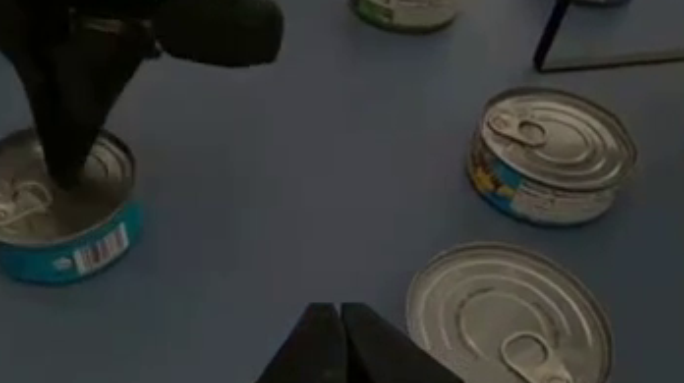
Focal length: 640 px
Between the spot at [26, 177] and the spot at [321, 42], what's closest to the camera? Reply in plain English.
The spot at [26, 177].
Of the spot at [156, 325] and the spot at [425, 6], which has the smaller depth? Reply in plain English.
The spot at [156, 325] is closer.
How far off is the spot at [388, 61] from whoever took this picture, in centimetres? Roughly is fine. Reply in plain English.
I'd estimate 46 cm.
